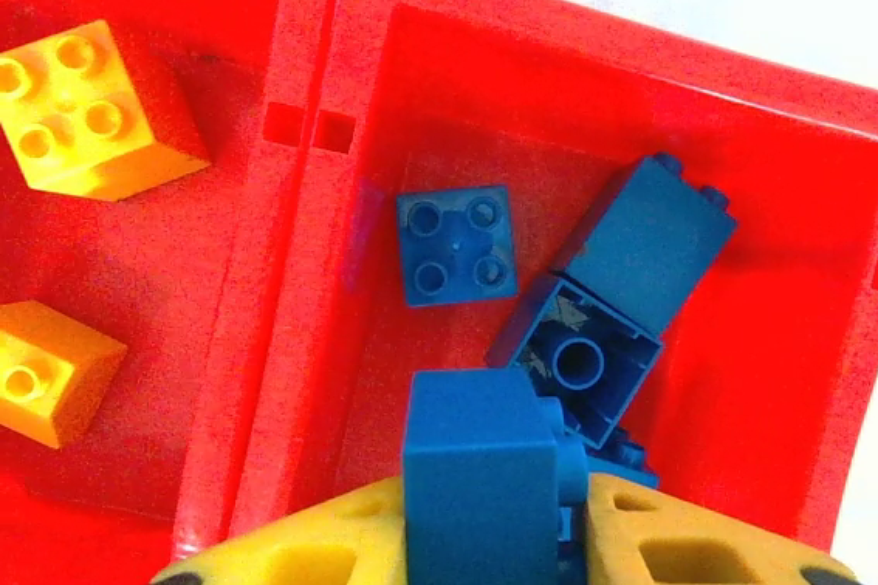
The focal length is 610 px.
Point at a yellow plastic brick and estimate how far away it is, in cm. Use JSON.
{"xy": [98, 124], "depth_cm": 14.3}
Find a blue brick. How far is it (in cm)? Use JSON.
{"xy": [456, 232], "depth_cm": 16.7}
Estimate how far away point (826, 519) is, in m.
0.123
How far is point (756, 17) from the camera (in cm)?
19.3
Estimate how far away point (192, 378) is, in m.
0.186
